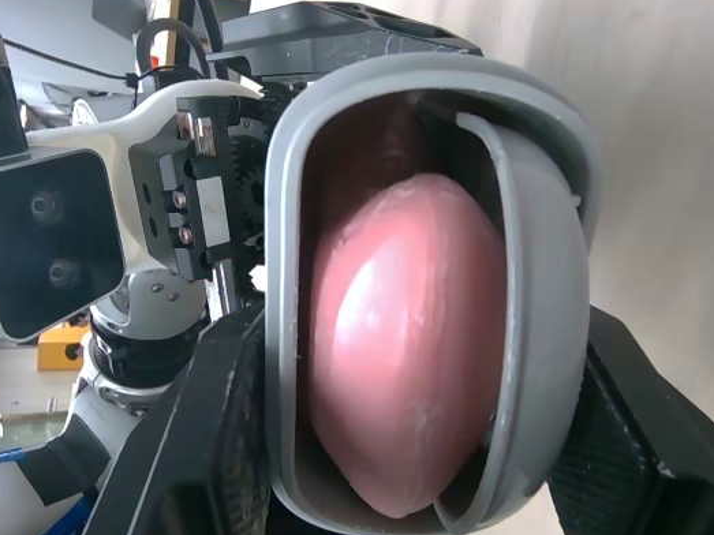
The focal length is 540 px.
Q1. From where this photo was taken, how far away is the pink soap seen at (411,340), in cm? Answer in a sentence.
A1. In camera coordinates, the pink soap seen at (411,340) has a depth of 5.8 centimetres.

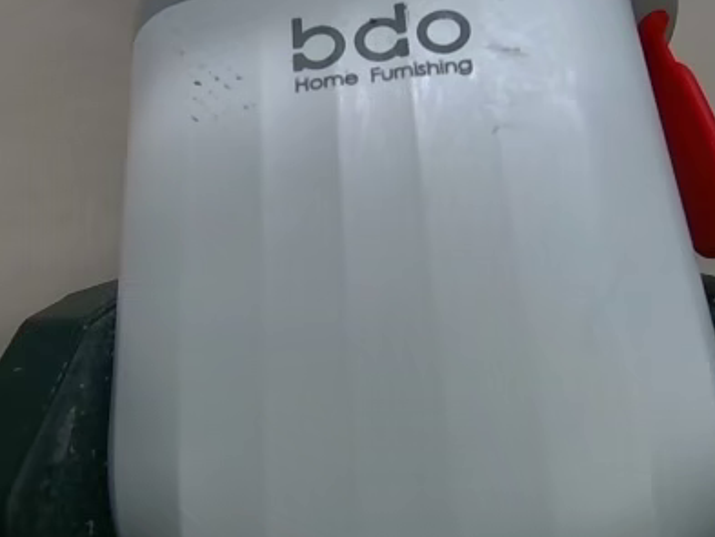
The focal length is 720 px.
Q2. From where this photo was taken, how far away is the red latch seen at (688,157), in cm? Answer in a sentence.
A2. In camera coordinates, the red latch seen at (688,157) has a depth of 8.2 centimetres.

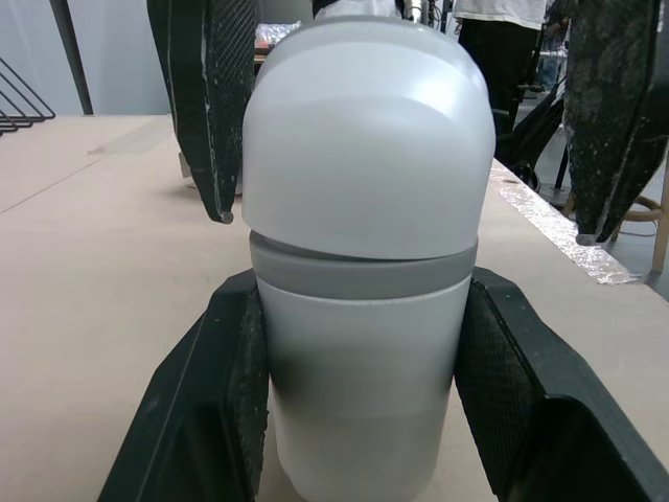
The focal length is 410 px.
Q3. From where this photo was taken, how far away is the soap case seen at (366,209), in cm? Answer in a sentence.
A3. In camera coordinates, the soap case seen at (366,209) has a depth of 6.3 centimetres.

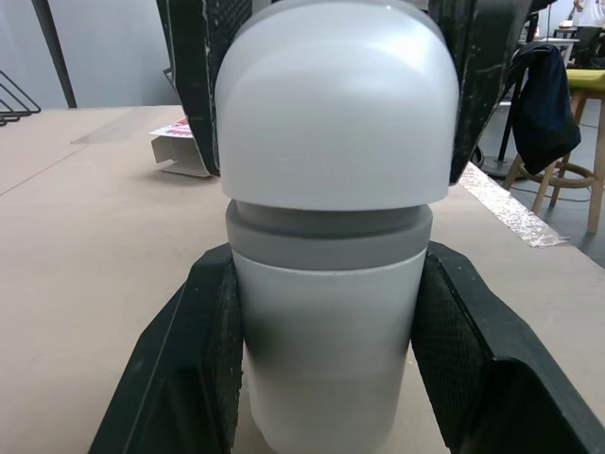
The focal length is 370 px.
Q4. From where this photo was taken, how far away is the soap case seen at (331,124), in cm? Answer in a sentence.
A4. In camera coordinates, the soap case seen at (331,124) has a depth of 5.4 centimetres.

